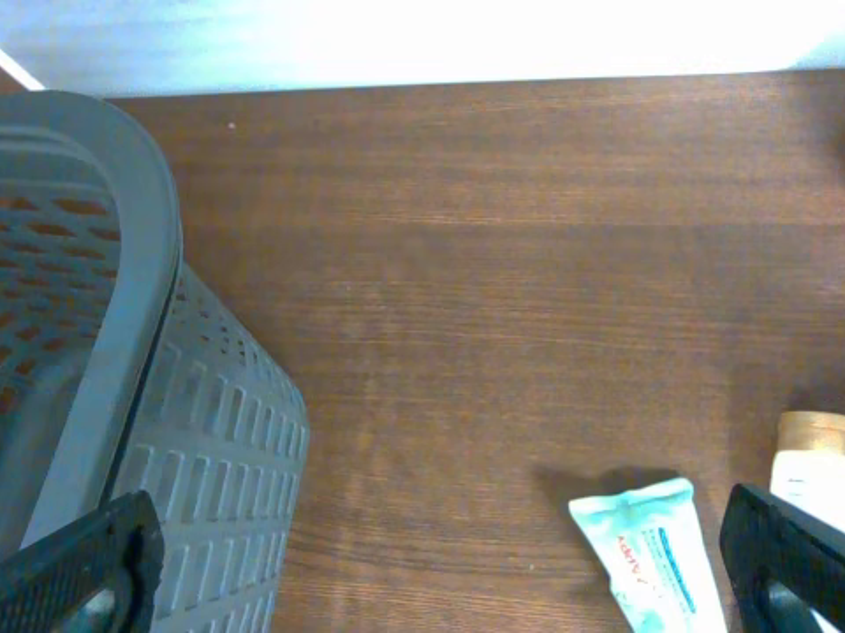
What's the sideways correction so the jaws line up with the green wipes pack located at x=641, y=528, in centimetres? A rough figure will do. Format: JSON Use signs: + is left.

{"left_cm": -12}

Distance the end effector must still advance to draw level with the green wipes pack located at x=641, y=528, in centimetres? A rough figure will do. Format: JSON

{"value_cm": 20}

